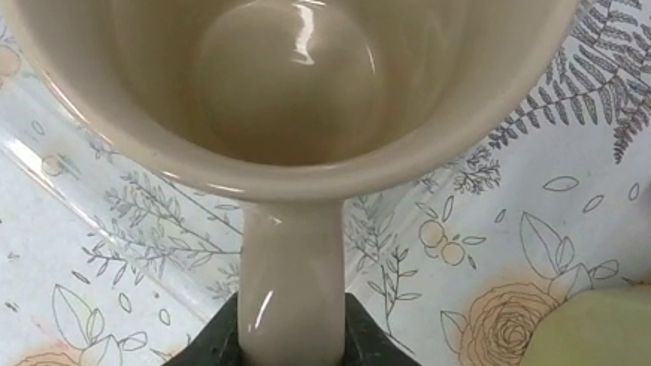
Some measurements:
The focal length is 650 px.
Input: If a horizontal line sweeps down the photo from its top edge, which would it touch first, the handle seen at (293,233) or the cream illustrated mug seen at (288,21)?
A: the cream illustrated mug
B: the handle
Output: A
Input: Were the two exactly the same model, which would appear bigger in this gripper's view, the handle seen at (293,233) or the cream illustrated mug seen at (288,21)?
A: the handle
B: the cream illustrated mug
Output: A
